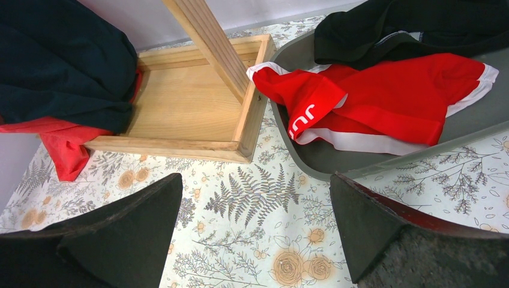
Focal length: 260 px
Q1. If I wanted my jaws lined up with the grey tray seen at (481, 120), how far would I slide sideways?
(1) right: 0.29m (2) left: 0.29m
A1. (1)

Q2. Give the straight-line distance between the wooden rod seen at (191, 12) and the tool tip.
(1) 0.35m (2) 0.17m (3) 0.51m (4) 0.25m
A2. (4)

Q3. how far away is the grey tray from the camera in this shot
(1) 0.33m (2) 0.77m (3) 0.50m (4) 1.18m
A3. (1)

